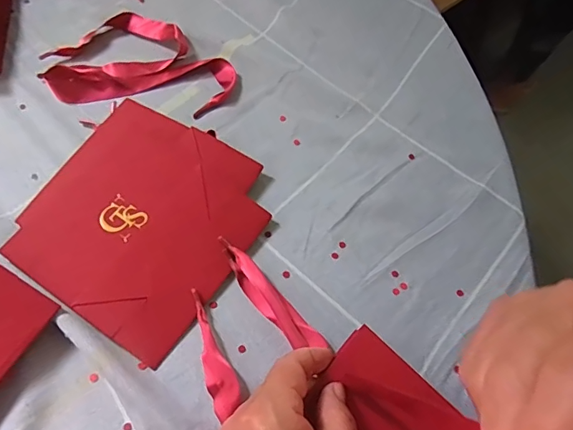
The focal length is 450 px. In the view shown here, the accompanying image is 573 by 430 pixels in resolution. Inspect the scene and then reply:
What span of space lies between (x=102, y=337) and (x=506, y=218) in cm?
31.8

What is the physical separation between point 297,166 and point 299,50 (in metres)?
0.148

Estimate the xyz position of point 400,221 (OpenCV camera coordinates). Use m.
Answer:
(0.092, 0.005, 0.361)

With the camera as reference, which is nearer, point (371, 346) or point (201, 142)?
point (371, 346)

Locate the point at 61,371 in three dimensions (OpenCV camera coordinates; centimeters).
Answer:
(-14.7, 10.2, 28.8)

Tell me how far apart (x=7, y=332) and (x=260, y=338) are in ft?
0.529

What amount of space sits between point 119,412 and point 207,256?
0.375ft

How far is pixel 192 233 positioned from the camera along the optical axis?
0.326 m

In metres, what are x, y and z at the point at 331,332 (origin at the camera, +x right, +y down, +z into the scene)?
(0.031, 0.082, 0.310)

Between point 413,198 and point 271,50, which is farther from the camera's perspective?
point 271,50

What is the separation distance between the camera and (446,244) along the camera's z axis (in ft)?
1.149

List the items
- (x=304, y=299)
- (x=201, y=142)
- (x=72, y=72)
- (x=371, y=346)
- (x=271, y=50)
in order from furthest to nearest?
1. (x=271, y=50)
2. (x=72, y=72)
3. (x=201, y=142)
4. (x=304, y=299)
5. (x=371, y=346)

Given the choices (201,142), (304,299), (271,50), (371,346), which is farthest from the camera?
(271,50)

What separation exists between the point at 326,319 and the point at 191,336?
0.095 metres

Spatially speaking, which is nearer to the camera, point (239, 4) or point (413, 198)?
point (413, 198)

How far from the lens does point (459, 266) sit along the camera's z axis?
13.46 inches

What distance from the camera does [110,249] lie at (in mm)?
316

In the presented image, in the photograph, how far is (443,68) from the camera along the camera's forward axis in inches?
17.63

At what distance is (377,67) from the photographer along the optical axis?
0.452 m

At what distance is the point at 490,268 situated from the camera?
34.2 centimetres

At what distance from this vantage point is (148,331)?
29.8 centimetres

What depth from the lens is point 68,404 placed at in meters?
0.278

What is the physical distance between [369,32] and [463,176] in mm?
198
